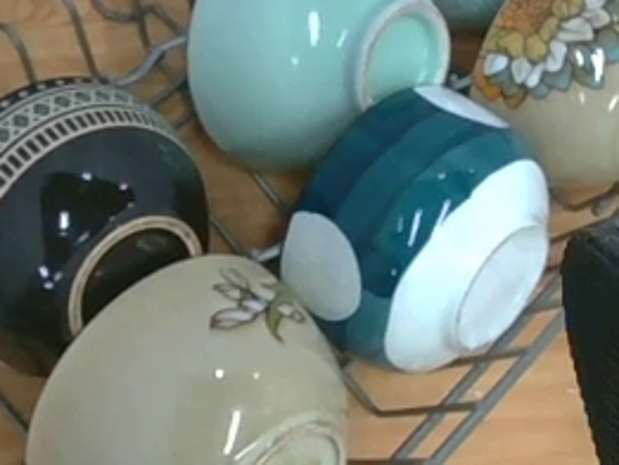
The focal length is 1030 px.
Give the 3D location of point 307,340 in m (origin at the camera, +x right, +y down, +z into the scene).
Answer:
(-0.001, 0.035, 0.353)

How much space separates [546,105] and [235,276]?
0.502 feet

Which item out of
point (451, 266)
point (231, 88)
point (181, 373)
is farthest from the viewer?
point (231, 88)

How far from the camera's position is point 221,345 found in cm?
33.0

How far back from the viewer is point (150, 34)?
0.460 m

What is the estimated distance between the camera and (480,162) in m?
0.371

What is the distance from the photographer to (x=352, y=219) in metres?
0.367

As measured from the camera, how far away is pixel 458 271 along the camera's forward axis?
0.368m

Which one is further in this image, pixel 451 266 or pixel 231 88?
pixel 231 88

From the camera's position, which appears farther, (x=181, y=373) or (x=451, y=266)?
(x=451, y=266)

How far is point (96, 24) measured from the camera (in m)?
0.452

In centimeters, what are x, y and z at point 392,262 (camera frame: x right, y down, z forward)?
(2.8, 0.9, 36.3)

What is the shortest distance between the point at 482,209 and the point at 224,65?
11.2 cm

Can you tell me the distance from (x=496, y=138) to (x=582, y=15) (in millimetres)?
73

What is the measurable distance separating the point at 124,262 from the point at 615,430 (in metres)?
0.231

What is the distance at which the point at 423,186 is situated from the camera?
363 mm

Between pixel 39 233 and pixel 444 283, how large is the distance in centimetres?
14.1

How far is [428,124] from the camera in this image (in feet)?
1.235

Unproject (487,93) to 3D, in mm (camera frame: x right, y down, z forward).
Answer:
(74, -59, 430)

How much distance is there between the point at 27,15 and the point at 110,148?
134mm

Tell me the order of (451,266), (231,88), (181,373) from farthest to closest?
(231,88), (451,266), (181,373)

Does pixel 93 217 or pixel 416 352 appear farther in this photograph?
pixel 416 352

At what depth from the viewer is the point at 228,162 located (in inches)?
18.05
